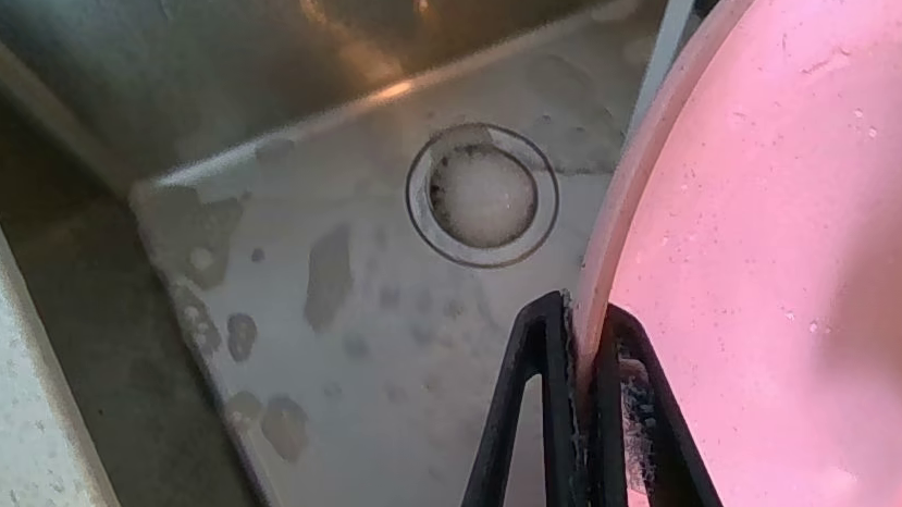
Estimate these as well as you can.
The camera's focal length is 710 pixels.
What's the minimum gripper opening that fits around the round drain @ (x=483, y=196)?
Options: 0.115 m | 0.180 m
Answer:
0.115 m
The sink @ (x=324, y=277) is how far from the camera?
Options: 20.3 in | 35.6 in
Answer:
20.3 in
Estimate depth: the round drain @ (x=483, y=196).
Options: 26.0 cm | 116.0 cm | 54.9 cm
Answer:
54.9 cm
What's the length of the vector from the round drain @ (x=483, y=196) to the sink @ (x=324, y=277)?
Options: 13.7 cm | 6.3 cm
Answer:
13.7 cm
